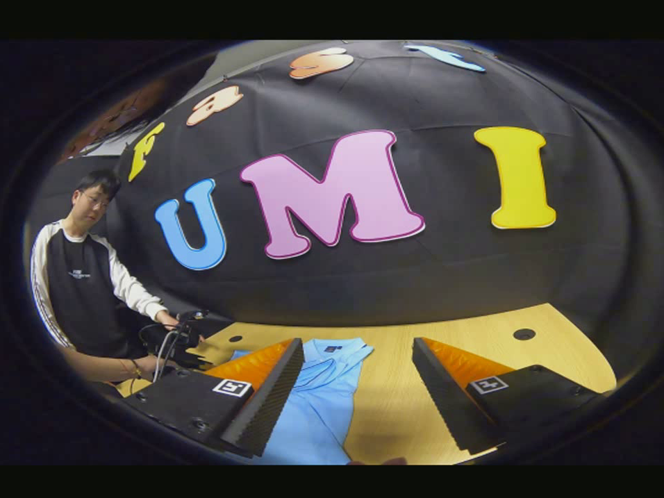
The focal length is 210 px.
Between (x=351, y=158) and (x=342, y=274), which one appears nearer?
(x=351, y=158)

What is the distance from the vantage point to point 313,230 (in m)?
0.443

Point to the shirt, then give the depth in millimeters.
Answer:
(322,401), 306 millimeters

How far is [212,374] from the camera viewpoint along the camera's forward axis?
75mm

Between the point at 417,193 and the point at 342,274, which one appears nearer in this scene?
the point at 417,193

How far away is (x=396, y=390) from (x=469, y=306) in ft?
1.055

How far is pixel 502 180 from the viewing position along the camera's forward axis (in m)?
0.284

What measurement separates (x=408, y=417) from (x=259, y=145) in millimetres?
665

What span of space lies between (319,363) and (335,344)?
0.095 m

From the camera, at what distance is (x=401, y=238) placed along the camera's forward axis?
1.343 feet

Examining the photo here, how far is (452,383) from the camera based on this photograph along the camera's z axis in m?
0.064

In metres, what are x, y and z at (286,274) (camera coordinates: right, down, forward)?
(-0.117, 0.072, 0.526)

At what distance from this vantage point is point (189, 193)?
0.458 metres

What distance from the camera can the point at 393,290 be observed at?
480mm

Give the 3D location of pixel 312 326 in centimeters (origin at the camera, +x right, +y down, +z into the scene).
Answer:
(-6.6, 28.0, 63.8)

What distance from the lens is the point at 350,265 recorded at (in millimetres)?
470

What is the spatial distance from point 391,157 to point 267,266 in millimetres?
407
